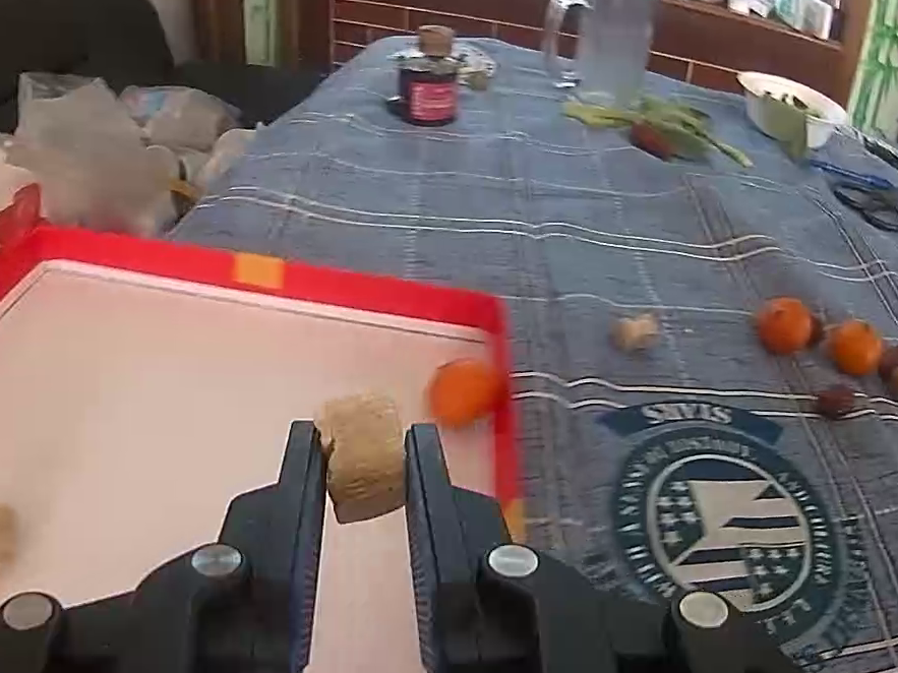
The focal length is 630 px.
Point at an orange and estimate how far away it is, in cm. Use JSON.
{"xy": [465, 391], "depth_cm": 25.4}
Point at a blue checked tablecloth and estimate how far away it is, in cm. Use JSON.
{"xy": [625, 222], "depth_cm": 43.1}
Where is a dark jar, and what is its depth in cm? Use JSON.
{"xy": [429, 92], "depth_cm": 55.1}
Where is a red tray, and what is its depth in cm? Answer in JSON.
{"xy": [259, 274], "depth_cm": 32.0}
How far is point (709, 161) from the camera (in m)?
0.541
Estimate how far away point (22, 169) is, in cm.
72.4
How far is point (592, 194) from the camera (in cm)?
46.4
